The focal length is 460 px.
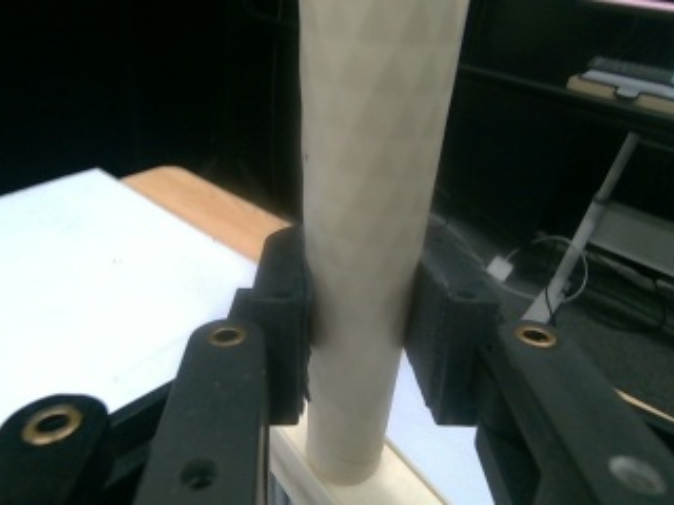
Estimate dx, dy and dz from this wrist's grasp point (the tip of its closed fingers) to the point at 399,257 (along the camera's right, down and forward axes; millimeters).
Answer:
(7, -6, -33)

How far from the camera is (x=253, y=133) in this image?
1476 mm

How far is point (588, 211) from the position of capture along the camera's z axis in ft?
4.53

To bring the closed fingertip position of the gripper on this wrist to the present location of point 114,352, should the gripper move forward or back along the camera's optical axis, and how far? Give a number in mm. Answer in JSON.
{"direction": "forward", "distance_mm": 184}

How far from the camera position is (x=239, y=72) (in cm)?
139.5

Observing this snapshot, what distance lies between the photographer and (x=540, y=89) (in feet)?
2.85

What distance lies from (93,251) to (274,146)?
1128 mm

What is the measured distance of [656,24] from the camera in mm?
1334

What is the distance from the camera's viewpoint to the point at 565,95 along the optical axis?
0.85m

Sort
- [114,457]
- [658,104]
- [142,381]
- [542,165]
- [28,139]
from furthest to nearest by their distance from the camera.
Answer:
[542,165]
[28,139]
[658,104]
[142,381]
[114,457]

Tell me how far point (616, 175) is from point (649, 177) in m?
0.11

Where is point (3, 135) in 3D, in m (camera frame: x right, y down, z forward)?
(-0.711, -0.249, 0.936)

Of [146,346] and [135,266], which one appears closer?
[146,346]

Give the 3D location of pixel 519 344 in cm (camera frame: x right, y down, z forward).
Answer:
(2.7, 1.4, 7.0)

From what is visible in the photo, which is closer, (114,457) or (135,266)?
(114,457)

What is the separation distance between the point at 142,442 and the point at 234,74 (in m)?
1.49

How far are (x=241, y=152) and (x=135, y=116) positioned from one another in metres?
0.39

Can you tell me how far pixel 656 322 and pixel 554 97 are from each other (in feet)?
3.76

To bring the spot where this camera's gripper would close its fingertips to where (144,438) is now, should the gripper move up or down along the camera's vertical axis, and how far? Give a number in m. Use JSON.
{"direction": "down", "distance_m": 0.021}

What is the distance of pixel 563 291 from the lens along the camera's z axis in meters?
1.52

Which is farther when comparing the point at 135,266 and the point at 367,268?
the point at 135,266

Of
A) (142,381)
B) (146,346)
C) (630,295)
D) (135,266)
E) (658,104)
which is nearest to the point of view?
(142,381)

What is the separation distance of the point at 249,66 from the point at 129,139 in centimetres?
42.3

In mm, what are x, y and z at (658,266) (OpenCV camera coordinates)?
(946, 40, 1385)

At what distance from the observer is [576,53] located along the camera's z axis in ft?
4.96

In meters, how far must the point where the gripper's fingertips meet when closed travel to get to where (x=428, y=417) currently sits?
0.21

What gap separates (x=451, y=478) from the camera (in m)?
0.26
